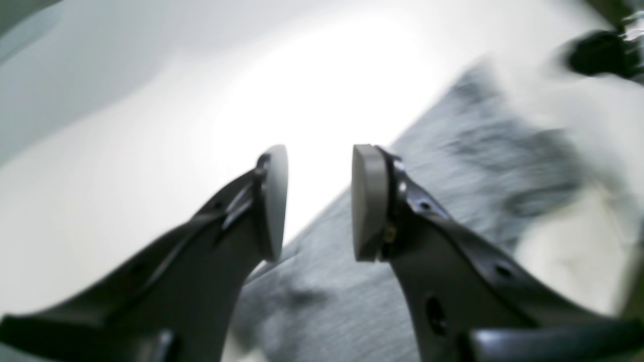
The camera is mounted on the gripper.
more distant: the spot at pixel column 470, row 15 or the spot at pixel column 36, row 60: spot at pixel column 470, row 15
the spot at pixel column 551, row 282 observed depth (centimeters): 30
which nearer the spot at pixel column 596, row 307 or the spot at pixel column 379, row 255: spot at pixel column 379, row 255
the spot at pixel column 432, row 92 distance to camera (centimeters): 37
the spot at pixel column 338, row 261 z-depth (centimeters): 28
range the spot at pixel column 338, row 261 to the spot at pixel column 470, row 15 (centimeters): 43
